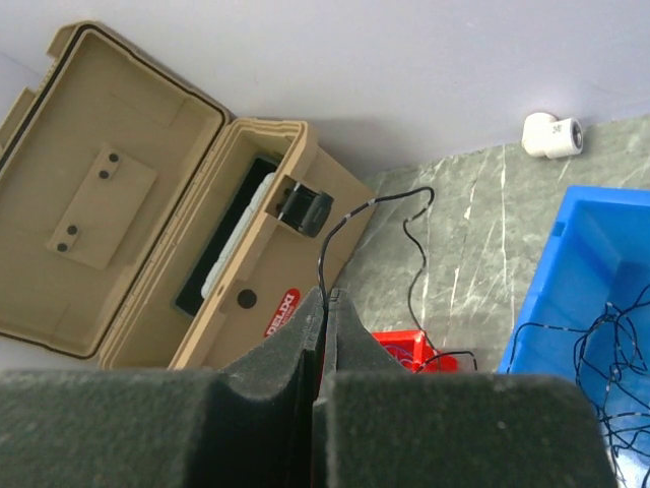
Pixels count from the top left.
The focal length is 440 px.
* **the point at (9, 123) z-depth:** 58.2 cm
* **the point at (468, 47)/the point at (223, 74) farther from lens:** The point at (223, 74)
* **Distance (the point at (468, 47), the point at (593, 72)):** 12.0 cm
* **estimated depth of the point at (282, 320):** 59.2 cm
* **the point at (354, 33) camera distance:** 46.2 cm
